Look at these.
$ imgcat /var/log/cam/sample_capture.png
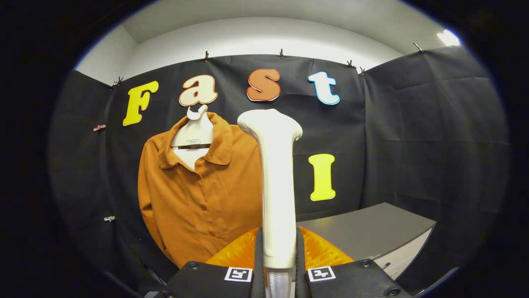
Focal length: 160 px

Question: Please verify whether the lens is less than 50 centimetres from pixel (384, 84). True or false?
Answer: false

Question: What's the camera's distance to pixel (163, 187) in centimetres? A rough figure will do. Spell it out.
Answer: thirty-nine centimetres

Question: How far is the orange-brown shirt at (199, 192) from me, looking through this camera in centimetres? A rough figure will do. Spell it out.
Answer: forty centimetres

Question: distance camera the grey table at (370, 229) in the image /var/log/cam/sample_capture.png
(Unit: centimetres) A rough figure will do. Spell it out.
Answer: thirty-six centimetres

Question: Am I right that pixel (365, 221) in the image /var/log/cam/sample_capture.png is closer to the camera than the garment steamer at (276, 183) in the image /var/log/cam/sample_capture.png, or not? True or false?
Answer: false

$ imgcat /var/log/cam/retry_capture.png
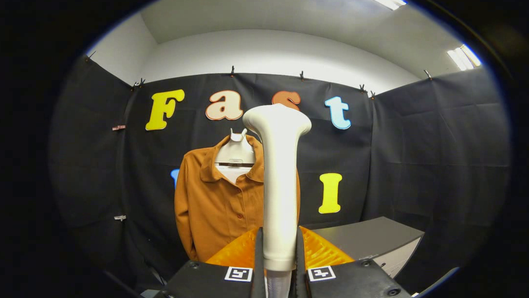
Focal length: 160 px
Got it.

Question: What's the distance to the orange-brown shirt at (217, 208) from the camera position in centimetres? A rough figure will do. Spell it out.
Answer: forty-eight centimetres

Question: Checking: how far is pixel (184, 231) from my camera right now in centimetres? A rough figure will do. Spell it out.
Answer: forty-three centimetres

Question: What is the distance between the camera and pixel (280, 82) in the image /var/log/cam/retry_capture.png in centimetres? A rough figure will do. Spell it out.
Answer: one hundred five centimetres

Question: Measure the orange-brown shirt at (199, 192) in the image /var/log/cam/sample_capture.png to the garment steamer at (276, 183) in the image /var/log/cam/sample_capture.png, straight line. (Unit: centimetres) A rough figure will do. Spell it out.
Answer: thirty-five centimetres

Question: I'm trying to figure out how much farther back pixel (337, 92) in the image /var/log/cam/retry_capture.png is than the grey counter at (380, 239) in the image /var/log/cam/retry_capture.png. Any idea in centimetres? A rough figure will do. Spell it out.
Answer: sixty-eight centimetres

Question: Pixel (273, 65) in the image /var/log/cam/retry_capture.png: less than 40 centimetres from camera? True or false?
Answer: false

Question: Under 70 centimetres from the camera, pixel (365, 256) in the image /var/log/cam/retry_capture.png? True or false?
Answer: true

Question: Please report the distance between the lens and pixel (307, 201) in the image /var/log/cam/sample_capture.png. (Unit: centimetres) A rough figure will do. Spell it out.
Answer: eighty-seven centimetres

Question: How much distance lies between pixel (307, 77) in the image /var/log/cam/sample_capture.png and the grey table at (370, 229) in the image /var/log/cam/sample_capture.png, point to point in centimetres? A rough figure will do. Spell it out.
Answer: one hundred one centimetres

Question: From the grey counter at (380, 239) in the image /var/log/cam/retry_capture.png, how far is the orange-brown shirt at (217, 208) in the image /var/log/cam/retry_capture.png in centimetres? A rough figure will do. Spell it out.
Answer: sixty-three centimetres

